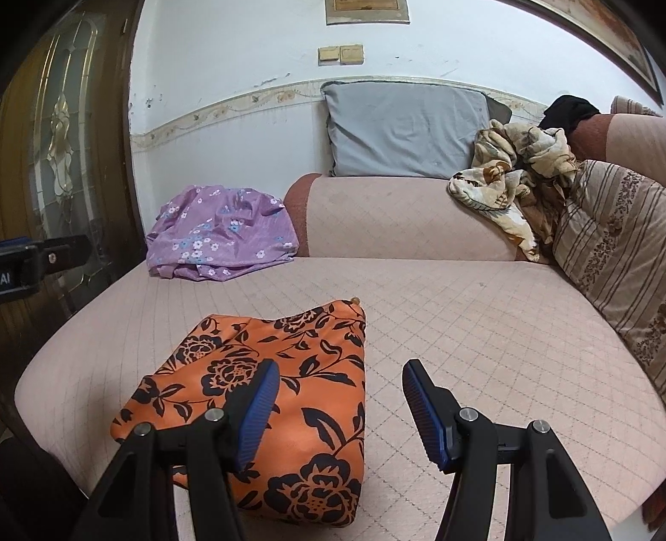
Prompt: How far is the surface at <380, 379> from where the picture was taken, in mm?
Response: 296mm

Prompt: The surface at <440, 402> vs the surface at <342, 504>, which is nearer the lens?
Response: the surface at <440, 402>

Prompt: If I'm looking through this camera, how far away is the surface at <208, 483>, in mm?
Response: 43mm

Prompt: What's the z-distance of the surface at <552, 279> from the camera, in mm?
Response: 510mm

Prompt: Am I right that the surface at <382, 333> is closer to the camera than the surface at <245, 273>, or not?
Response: yes

